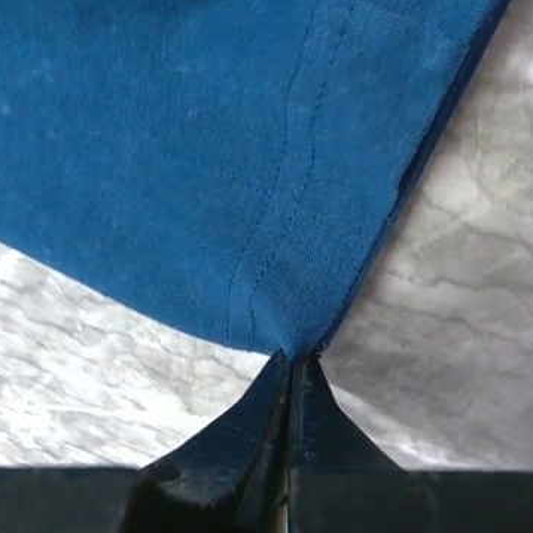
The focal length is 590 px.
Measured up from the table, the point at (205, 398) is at 0mm.
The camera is 122mm above the table.
